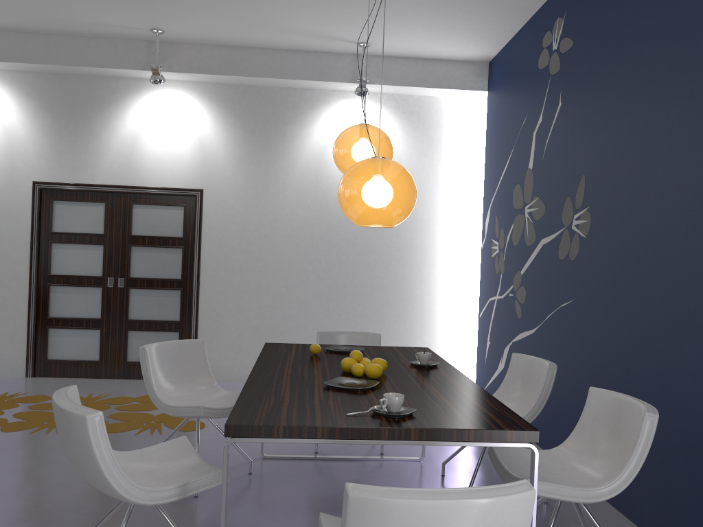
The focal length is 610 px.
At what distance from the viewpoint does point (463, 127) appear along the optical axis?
6702mm

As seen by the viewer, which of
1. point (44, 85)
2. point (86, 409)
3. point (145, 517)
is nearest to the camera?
point (86, 409)

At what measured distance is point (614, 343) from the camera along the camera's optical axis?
3.58 metres

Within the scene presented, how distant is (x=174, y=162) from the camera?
6482mm

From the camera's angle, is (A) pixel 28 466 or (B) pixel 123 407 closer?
(A) pixel 28 466

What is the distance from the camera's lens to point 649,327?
127 inches

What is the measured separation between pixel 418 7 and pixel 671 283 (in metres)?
3.20

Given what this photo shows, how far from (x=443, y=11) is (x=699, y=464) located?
12.9 feet

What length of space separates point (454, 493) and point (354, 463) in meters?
2.71

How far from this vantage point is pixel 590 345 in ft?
12.8

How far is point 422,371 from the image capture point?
3.29 metres

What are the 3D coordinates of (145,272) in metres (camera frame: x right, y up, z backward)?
(-2.20, -0.09, -6.51)

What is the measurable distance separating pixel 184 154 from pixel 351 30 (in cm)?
221

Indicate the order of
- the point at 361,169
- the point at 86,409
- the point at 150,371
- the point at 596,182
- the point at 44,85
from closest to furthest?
1. the point at 86,409
2. the point at 361,169
3. the point at 150,371
4. the point at 596,182
5. the point at 44,85

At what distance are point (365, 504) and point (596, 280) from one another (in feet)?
9.28

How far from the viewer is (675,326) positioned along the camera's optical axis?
3006mm

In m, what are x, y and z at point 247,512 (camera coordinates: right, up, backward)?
(-0.56, -1.33, -3.26)

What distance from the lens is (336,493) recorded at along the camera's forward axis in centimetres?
357

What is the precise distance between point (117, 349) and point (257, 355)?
58.0 inches

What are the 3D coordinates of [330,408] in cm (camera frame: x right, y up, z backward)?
(-8, -57, -240)

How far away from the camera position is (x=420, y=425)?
2.20m

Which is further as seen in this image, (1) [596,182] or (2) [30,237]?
(2) [30,237]

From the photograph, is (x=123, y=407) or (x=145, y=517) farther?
(x=123, y=407)
